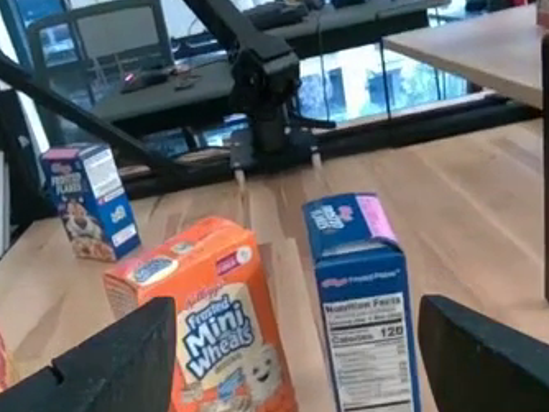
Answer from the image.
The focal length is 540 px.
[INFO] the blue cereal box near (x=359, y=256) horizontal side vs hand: right
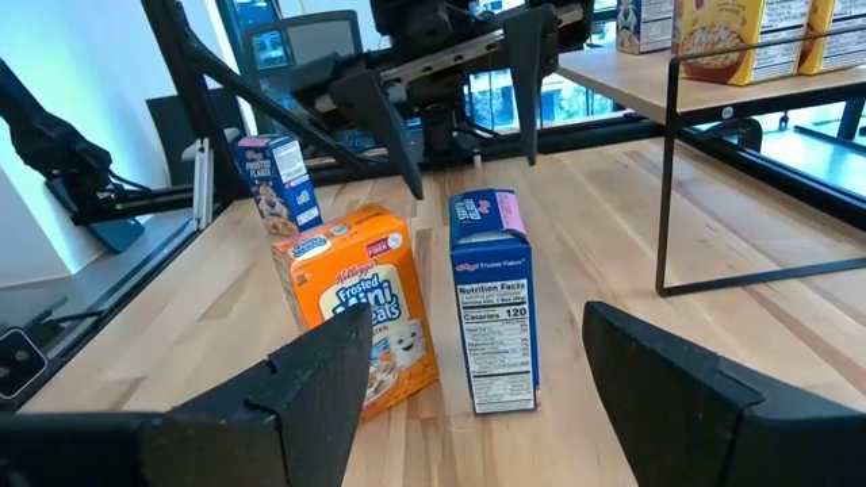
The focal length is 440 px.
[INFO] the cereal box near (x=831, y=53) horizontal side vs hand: right
